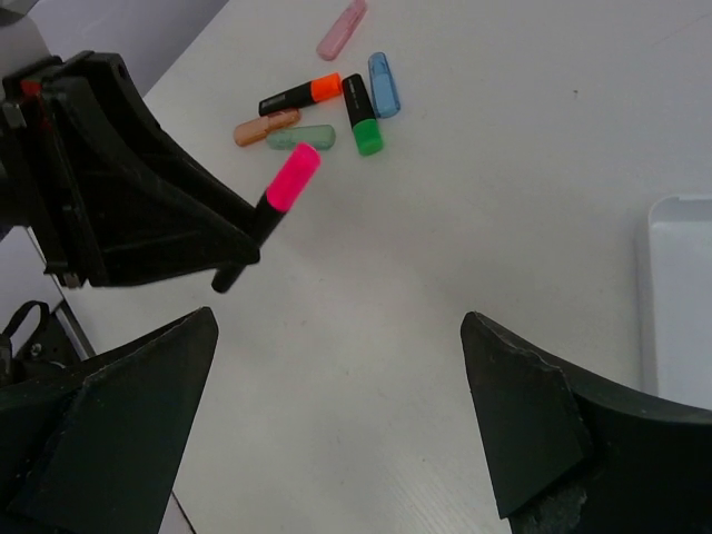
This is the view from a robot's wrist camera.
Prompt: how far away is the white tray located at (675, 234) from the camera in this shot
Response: 32.6 cm

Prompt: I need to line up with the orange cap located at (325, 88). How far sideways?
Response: 3.1 cm left

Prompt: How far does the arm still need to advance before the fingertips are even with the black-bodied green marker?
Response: 31.4 cm

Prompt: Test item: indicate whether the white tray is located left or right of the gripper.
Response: right

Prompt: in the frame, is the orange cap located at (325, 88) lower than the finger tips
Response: no

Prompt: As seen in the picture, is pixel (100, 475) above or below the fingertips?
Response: below

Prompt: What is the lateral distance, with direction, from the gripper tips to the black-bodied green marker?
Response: 1.2 cm right

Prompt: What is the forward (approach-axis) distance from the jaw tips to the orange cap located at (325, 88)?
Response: 38.6 cm

